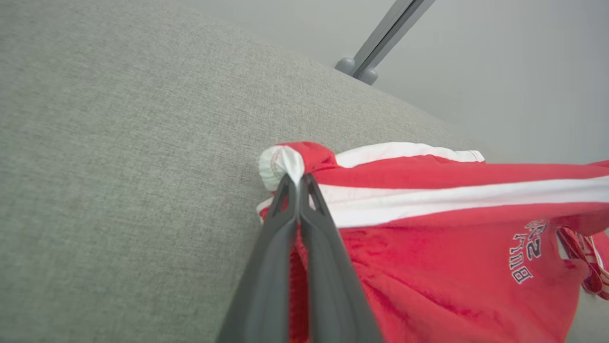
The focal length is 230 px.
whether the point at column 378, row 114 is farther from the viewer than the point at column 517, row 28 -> no
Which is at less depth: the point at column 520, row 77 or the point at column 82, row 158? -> the point at column 82, row 158
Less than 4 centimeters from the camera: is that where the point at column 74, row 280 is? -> no
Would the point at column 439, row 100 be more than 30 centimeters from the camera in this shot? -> yes
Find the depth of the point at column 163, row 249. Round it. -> 11 centimeters
